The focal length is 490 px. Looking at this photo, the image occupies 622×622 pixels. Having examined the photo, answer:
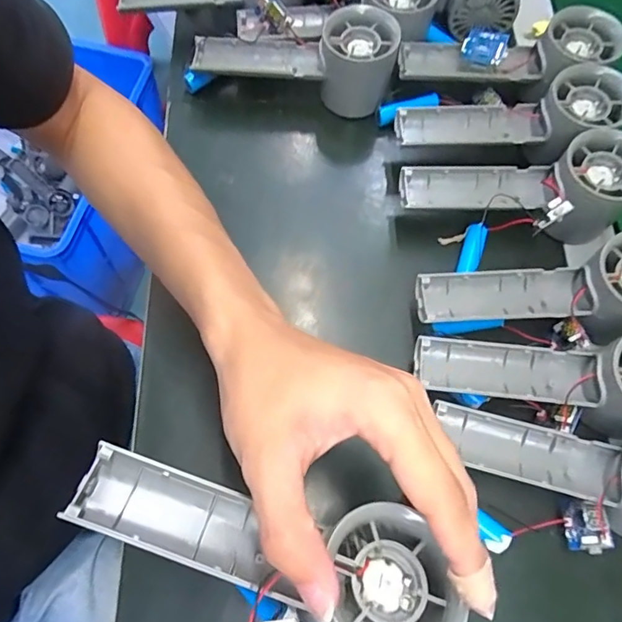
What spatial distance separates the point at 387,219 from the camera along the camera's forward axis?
388 mm

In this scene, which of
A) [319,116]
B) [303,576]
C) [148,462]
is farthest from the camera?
[319,116]

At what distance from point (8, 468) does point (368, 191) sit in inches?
13.67

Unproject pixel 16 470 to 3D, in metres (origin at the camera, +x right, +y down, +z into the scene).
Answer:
(-0.218, 0.118, 0.341)

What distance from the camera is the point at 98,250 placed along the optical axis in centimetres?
90.9

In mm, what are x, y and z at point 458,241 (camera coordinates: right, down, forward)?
(109, -50, 373)

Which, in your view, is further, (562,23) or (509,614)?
(562,23)

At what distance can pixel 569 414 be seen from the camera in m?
0.295

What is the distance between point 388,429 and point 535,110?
309 millimetres

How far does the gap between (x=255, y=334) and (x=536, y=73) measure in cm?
32.5

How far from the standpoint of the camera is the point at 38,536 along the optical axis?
34.5cm

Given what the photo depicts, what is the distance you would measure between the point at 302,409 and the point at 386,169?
27.0 centimetres

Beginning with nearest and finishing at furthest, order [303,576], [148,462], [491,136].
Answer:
[303,576] → [148,462] → [491,136]

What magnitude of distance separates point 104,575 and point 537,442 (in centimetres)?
35.1

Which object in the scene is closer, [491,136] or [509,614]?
[509,614]

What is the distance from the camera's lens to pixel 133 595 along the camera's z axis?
0.268 meters

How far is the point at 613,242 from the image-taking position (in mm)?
314

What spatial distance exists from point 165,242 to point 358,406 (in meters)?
0.152

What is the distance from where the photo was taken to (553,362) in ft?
1.017

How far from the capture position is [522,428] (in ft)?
0.954

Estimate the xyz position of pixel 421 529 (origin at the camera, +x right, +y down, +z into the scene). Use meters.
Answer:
(0.046, 0.091, 0.199)

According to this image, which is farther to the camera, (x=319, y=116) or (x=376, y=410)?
(x=319, y=116)

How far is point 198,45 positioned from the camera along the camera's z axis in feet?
1.316
